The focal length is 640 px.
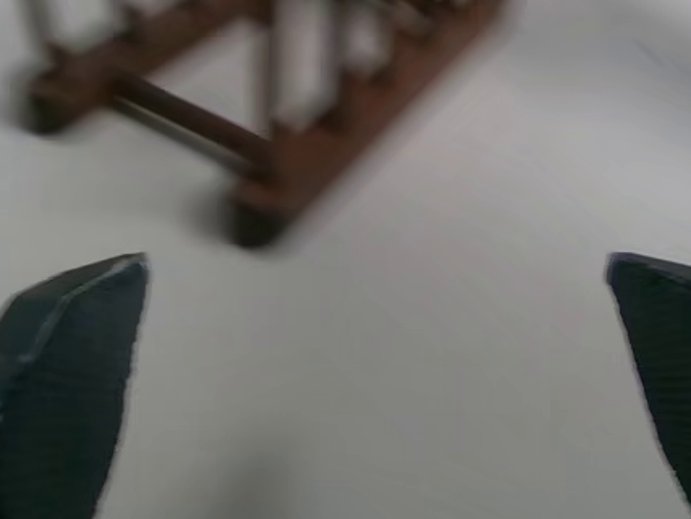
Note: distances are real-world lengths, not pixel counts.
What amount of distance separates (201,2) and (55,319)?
0.246 meters

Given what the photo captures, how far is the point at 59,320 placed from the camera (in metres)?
0.071

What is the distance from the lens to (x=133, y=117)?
0.821 ft

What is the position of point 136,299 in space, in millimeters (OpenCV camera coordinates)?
(-31, 6, 96)

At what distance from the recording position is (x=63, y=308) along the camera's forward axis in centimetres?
7.3

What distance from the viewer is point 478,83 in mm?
300

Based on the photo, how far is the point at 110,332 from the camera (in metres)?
0.086

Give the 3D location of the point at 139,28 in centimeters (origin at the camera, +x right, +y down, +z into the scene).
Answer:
(-8.6, -9.7, 25.7)

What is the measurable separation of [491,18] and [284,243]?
0.179 m

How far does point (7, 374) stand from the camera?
0.207 feet

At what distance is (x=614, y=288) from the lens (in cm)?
10.6

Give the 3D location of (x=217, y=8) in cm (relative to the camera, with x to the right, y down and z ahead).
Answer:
(-5.9, -11.6, 28.5)

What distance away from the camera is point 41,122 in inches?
9.14

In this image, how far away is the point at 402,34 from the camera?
10.54 inches
